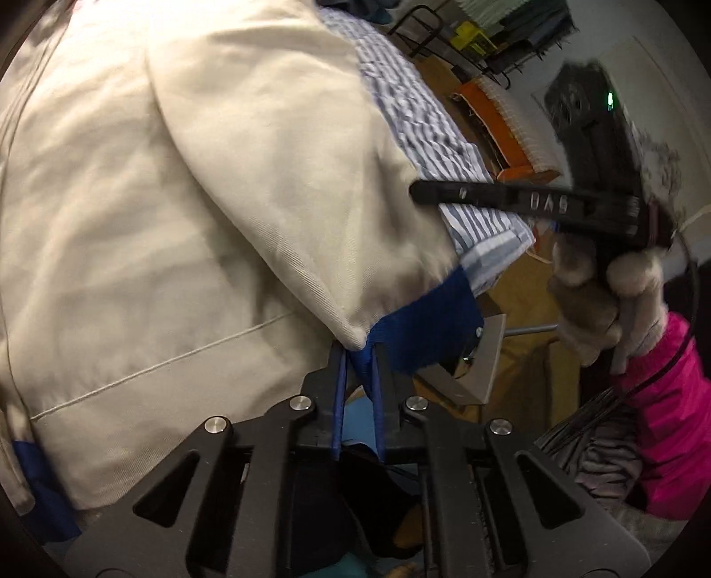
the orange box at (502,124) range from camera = 1.22 m
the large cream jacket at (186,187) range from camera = 0.12 m
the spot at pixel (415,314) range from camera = 0.17 m
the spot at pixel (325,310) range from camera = 0.13 m
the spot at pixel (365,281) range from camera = 0.15 m
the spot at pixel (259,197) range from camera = 0.13 m
